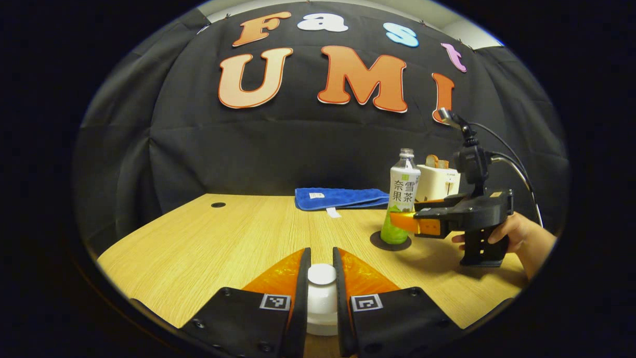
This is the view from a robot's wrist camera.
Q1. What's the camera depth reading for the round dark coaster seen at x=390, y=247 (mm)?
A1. Roughly 292 mm

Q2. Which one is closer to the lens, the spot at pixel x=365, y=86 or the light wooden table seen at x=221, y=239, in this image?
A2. The light wooden table seen at x=221, y=239

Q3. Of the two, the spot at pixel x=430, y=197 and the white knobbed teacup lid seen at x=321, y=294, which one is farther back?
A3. The spot at pixel x=430, y=197

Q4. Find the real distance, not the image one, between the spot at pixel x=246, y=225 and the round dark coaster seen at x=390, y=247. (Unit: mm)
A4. Roughly 358 mm

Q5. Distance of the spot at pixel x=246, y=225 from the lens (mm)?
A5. Roughly 399 mm

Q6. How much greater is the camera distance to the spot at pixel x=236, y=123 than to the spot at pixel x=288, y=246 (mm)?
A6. Roughly 211 mm

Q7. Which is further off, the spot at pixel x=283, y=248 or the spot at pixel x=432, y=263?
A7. The spot at pixel x=283, y=248

